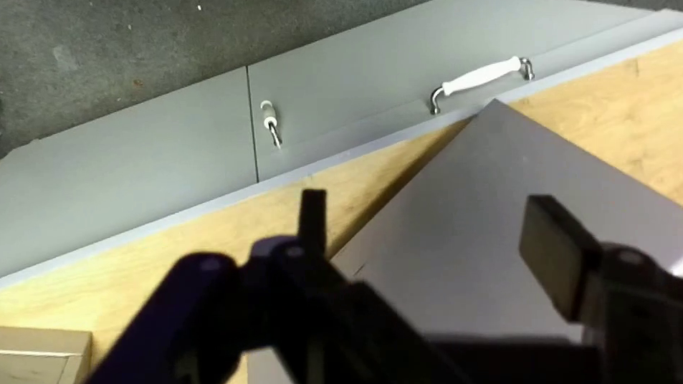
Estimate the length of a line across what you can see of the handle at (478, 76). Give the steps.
Physical span ≈ 10.8 cm
Edge pixels: (442, 90), (521, 61)
Span in the image = √((521 − 442)² + (90 − 61)²) = 84 px
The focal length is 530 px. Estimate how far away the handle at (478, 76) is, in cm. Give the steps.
Distance from the camera = focal length × physical span / span in the image = 530 × 10.8 / 84 = 68.1 cm
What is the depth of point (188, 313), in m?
0.10
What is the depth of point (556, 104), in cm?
60.3
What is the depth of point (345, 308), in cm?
9.4
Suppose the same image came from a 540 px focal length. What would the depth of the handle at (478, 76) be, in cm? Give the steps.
Distance from the camera = focal length × physical span / span in the image = 540 × 10.8 / 84 = 69.4 cm
